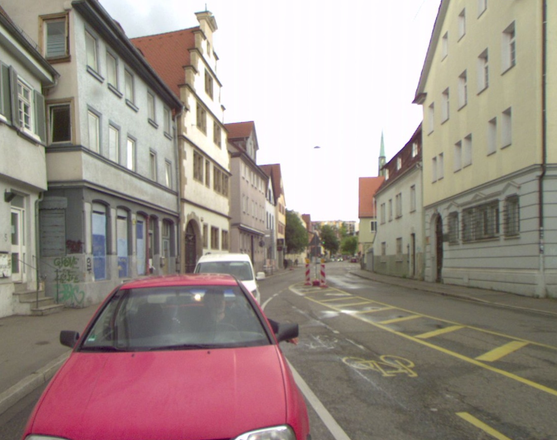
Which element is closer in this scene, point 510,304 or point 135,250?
point 510,304

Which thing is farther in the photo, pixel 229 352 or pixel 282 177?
pixel 282 177

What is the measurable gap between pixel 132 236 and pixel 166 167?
5751 mm

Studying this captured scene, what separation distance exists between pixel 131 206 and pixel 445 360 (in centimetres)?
1333

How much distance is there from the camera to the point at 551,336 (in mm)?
10006

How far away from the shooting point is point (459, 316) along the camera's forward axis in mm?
13278

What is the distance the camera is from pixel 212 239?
95.6ft

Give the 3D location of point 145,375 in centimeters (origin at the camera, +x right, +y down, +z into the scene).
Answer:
(-91, 104, 290)

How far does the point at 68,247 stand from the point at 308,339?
8.36m

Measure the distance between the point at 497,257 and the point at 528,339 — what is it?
10594 mm

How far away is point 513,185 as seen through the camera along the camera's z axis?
60.3 feet

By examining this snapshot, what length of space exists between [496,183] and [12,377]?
1893cm

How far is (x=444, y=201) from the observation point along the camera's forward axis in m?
25.5

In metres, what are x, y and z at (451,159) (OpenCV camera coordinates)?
(8.34, -2.92, 24.65)

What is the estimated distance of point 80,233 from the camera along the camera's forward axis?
13.5m

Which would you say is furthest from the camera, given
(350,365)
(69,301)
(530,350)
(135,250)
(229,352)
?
(135,250)

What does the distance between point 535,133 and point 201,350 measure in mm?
16523

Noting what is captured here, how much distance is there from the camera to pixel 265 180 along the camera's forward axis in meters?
48.9

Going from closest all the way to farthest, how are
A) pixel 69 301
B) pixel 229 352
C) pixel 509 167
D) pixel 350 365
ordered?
1. pixel 229 352
2. pixel 350 365
3. pixel 69 301
4. pixel 509 167

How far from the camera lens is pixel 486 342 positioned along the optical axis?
9058 mm

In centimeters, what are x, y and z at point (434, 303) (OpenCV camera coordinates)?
(533, 304, 1678)

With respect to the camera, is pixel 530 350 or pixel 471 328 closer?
pixel 530 350

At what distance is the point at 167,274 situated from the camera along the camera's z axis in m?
22.3
